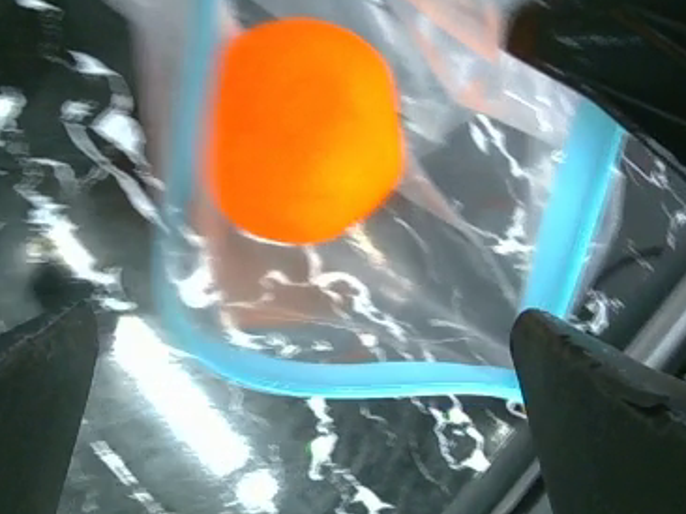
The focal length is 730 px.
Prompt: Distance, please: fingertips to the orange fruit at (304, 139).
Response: 3.7 in

